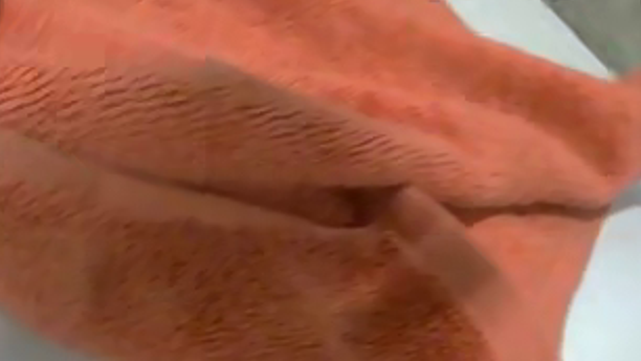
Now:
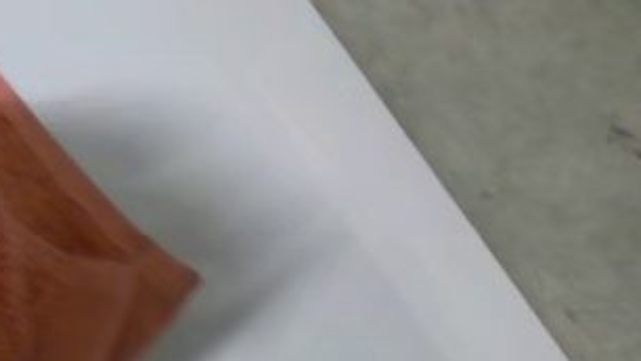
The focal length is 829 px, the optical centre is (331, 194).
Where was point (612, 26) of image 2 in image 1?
out of view
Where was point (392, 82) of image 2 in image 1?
out of view
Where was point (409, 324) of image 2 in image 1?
out of view
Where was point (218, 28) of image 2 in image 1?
out of view
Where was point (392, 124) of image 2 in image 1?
out of view
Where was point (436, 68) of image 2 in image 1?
out of view
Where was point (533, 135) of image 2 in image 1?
out of view
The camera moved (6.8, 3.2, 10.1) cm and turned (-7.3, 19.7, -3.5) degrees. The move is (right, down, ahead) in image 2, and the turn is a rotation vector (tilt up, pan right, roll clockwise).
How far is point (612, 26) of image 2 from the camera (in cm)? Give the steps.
Match in image 1: out of view, so can't triangulate
Depth by eye ≈ 48.5 cm
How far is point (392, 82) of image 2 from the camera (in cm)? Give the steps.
Match in image 1: out of view, so can't triangulate
Depth by eye ≈ 53.4 cm
